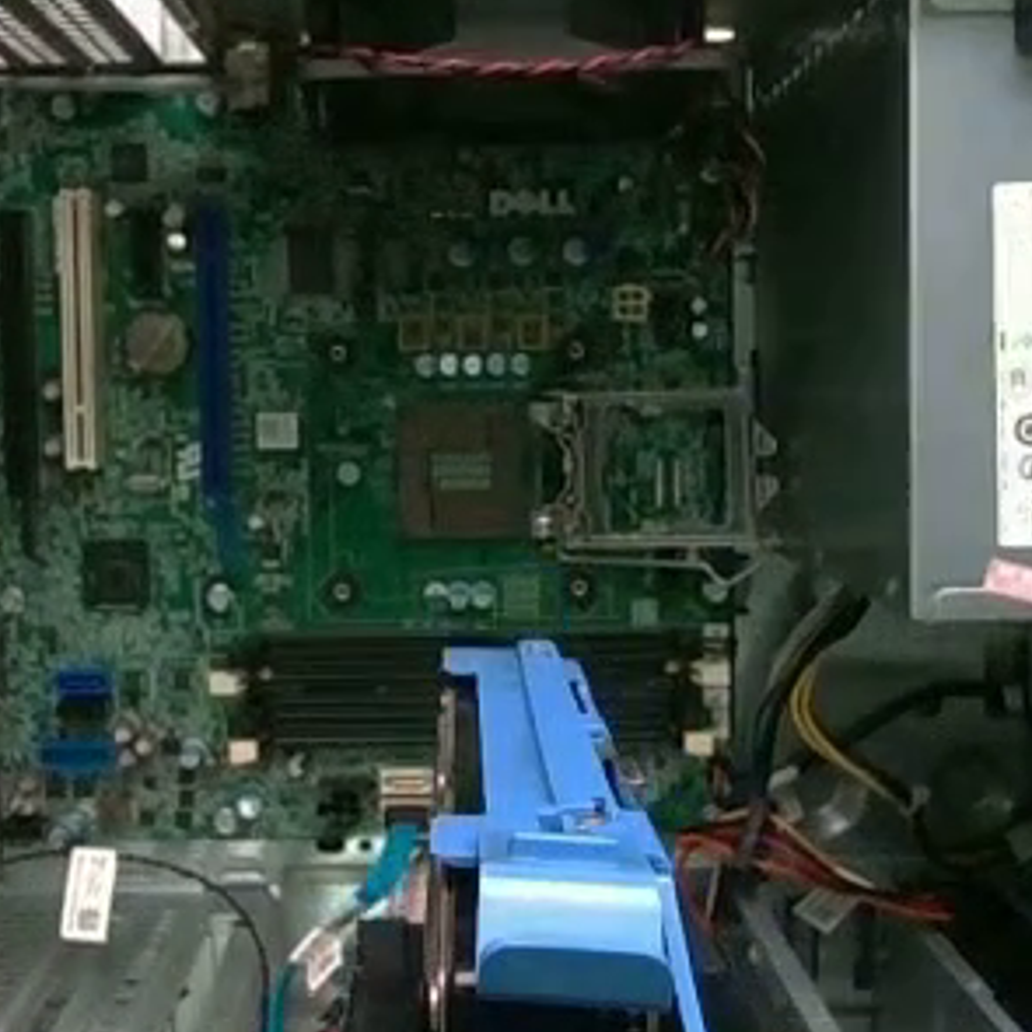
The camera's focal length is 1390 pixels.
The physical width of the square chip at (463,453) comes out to 1.6 inches.
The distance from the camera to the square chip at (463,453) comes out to 17.0 inches.
